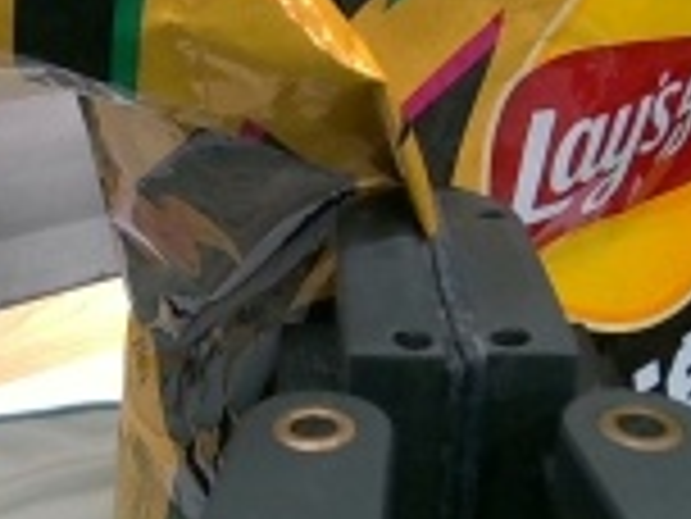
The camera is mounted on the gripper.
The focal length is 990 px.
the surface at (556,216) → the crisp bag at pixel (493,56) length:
3.1 centimetres
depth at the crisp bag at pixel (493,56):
11.2 centimetres
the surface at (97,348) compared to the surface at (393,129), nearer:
the surface at (393,129)
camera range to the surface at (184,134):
11.3 centimetres
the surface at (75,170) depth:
200.4 centimetres
